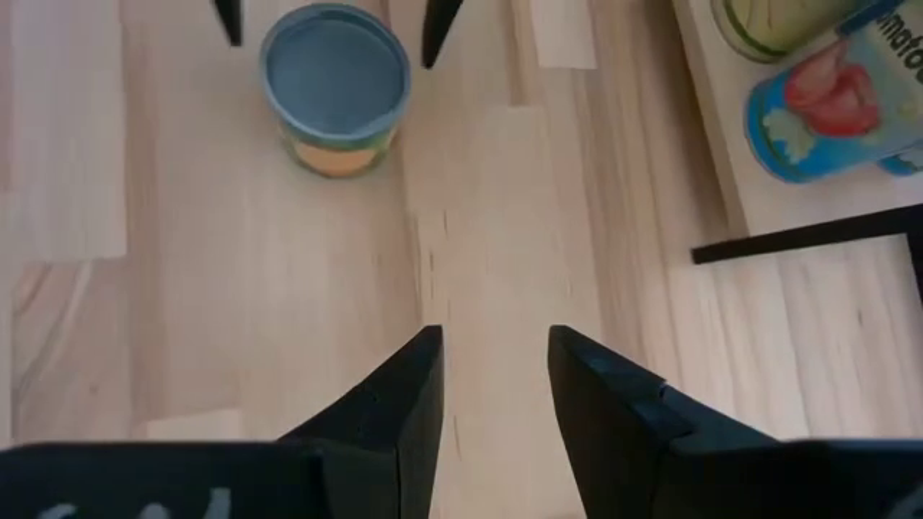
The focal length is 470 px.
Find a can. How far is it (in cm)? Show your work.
Pixel: (335, 65)
Edges: (274, 110), (409, 63)
Span in the image = sqrt((409 - 274)**2 + (110 - 63)**2) = 143 px
Physical span ~ 6.3 cm
Depth = focal length * physical span / span in the image = 470 * 6.3 / 143 = 20.7 cm
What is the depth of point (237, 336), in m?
0.231
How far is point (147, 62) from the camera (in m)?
0.239
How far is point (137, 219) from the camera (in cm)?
22.7
